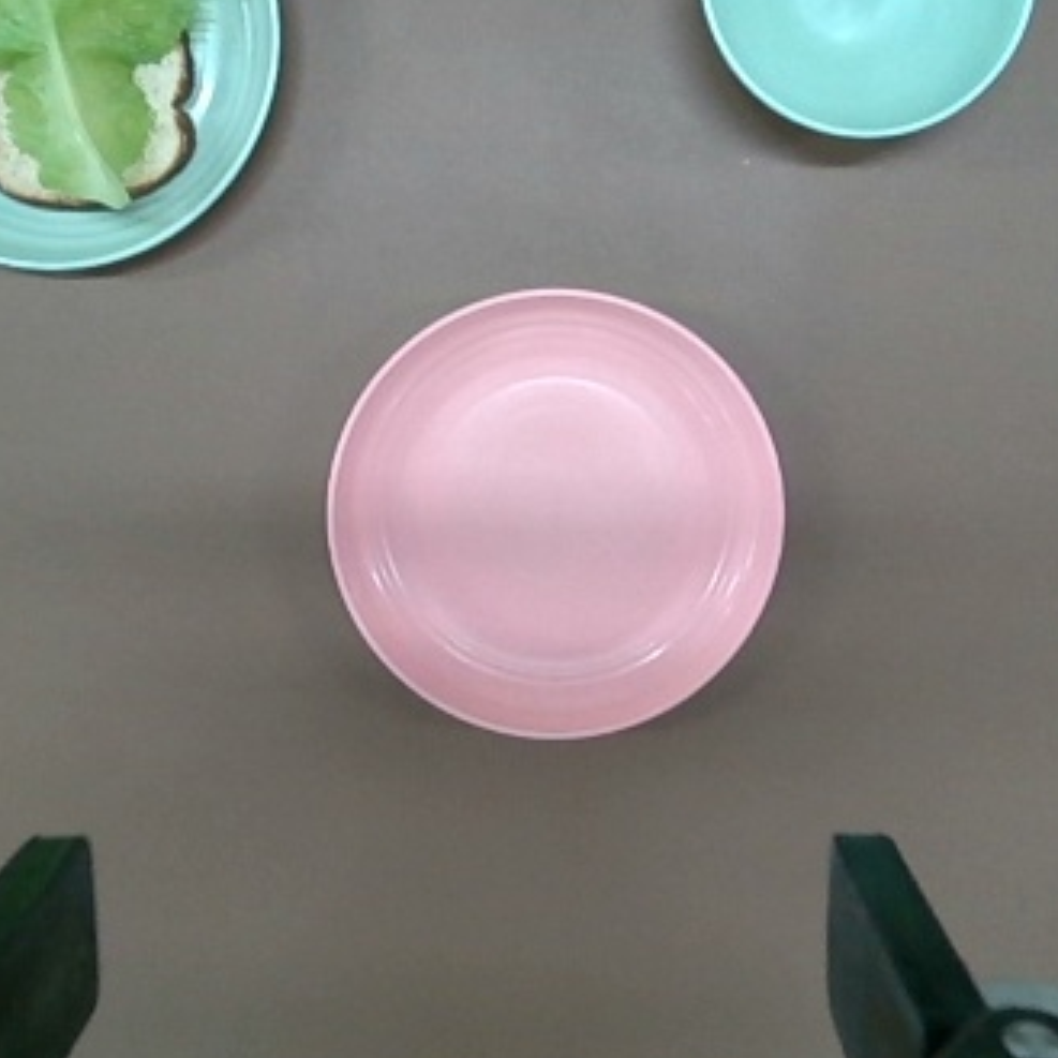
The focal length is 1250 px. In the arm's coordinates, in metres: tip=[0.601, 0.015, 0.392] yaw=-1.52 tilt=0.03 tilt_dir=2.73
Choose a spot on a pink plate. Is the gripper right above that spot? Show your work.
Pink plate: at (557, 483)
Going straight down, the gripper lands at: (534, 429)
Offset right in the image ≈ 0.011 m
Offset up in the image ≈ -0.026 m
Image right, in the arm's axes = (cos(yaw), sin(yaw)) = (cos(-1.52), sin(-1.52)) = (0.051, -0.999)
Image up, in the arm's axes = (-sin(yaw), cos(yaw)) = (0.999, 0.051)
Move = offset right * image right + offset up * image up = 0.011 * (0.051, -0.999) + (-0.026) * (0.999, 0.051) = (-0.025, -0.012) m
Goal = tip + move = (0.601, 0.015) + (-0.025, -0.012) = (0.576, 0.003) m
Distance to move = sqrt((-0.025)^2 + (-0.012)^2) = 0.028 m
Lined up (within 0.02 m)? 0.028 >= 0.02, so no
